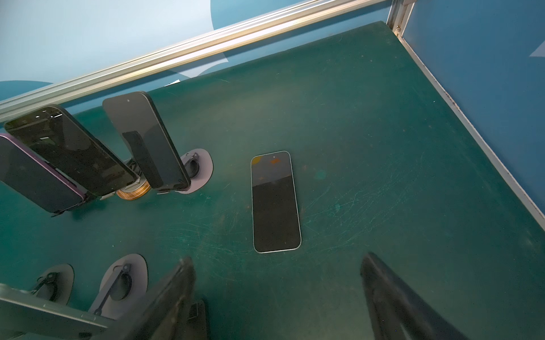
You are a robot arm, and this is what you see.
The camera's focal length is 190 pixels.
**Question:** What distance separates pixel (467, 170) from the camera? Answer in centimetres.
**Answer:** ~27.4 cm

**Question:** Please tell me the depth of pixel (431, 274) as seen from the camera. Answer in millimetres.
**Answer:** ~232 mm

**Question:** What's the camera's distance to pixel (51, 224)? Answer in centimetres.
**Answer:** ~37.8 cm

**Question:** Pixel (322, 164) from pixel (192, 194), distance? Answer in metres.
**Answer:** ~0.235 m

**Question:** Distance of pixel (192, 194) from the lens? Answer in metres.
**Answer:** ~0.344 m

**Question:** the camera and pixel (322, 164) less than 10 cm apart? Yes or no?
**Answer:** no

